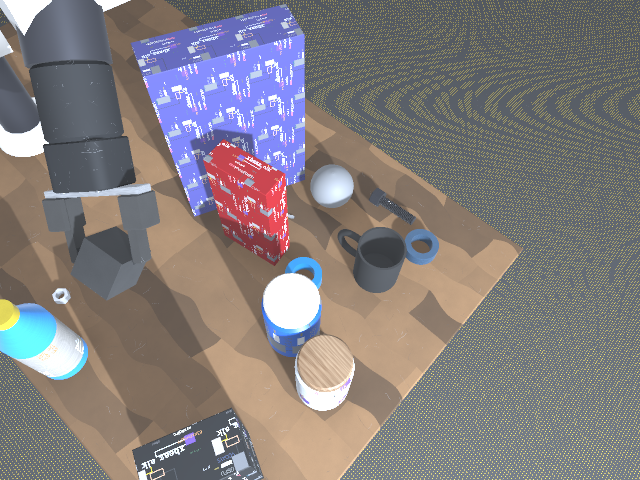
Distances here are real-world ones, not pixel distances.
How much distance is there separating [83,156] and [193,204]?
0.372m

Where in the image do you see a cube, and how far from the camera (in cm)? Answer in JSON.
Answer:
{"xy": [107, 263], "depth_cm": 40.3}

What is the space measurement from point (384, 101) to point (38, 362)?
1.791 meters

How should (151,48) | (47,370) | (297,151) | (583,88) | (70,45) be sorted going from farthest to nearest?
(583,88) → (297,151) → (47,370) → (151,48) → (70,45)

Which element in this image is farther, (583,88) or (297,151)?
(583,88)

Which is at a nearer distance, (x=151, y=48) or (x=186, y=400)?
(x=151, y=48)

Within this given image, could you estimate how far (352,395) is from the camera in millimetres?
651

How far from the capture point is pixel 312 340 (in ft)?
1.872

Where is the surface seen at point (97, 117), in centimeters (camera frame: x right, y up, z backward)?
(-16.8, 9.2, -37.6)

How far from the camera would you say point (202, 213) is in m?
0.778

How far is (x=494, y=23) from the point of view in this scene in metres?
2.368

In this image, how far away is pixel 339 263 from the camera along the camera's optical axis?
2.439 ft

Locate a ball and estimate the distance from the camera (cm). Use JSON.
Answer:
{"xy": [332, 186], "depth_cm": 73.7}

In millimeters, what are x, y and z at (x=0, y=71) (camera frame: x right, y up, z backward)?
(-457, 241, -715)

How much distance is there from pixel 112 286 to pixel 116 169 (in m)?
0.095

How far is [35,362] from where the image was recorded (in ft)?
1.910

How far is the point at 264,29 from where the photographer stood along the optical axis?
1.876ft

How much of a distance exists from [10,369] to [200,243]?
3.799 feet

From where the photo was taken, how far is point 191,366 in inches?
26.14
